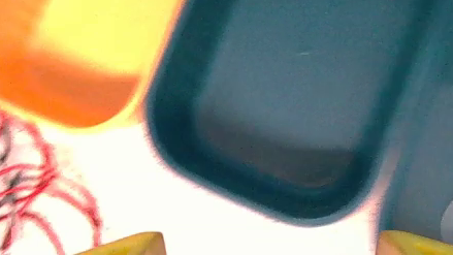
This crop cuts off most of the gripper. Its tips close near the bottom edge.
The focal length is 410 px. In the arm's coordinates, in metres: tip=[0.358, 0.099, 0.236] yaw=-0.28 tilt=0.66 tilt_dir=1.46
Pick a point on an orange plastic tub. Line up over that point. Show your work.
Orange plastic tub: at (78, 0)
Where the gripper would land: (306, 205)
Offset right in the image ≈ -0.201 m
Offset up in the image ≈ 0.179 m
Image right, in the arm's axes = (cos(yaw), sin(yaw)) = (cos(-0.28), sin(-0.28)) = (0.961, -0.276)
Image up, in the arm's axes = (-sin(yaw), cos(yaw)) = (0.276, 0.961)
Move = offset right × image right + offset up × image up = -0.201 × (0.961, -0.276) + 0.179 × (0.276, 0.961) = (-0.144, 0.227) m
New position = tip + move = (0.358, 0.099) + (-0.144, 0.227) = (0.214, 0.326) m
Length of the move = √((-0.144)² + 0.227²) = 0.269 m
Lined up already (within 0.02 m)? 0.269 ≥ 0.02, so no
